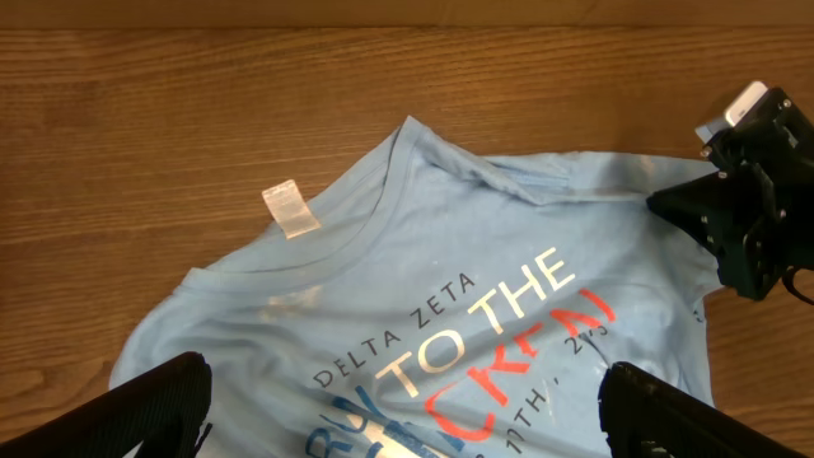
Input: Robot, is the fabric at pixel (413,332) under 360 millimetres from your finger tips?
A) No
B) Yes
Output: B)
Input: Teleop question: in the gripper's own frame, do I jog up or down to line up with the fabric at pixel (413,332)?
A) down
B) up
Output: A)
